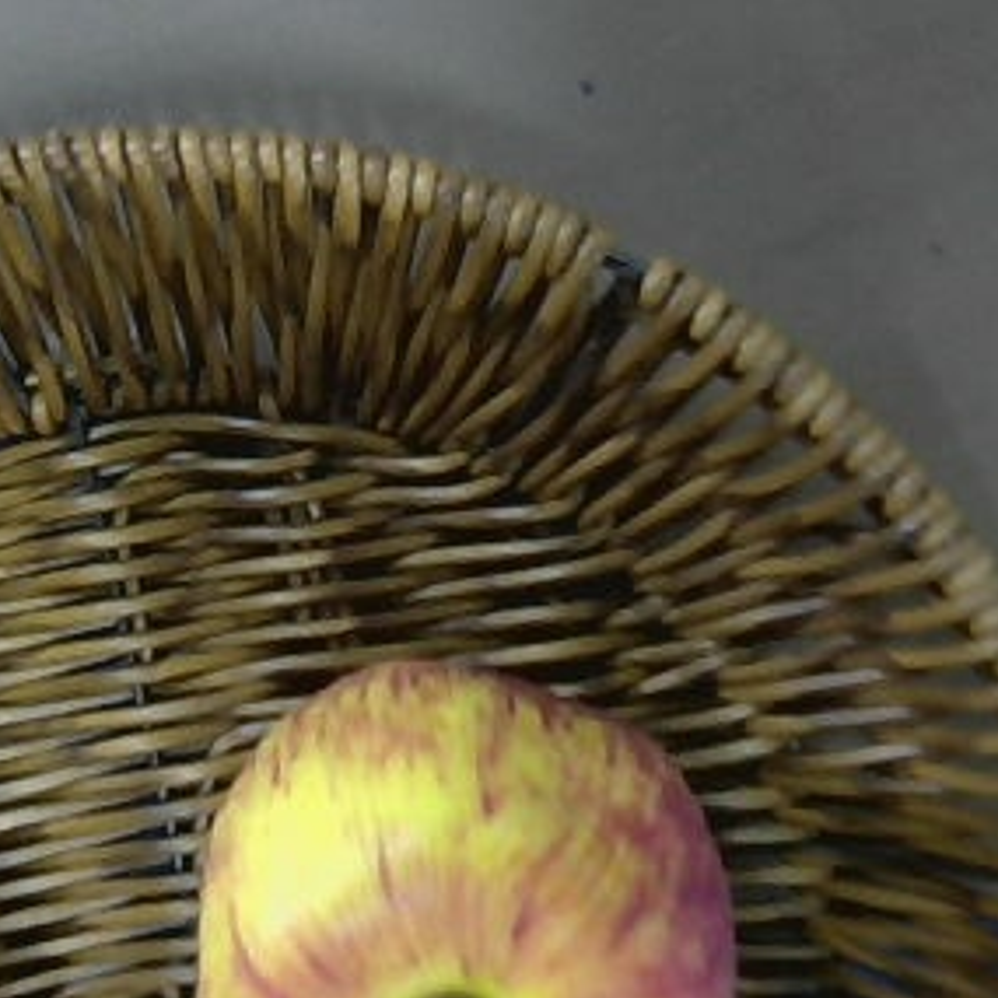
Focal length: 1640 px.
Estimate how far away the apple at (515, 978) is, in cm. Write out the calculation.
True size ~ 6.8 cm
Opposite edges: (201, 978), (733, 978)
Apparent size = 733 - 201 = 532 px
Depth = focal length * true size / apparent size = 1640 * 6.8 / 532 = 21.0 cm
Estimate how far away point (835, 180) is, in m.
0.243
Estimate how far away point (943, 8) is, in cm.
23.8
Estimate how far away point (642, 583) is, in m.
0.243
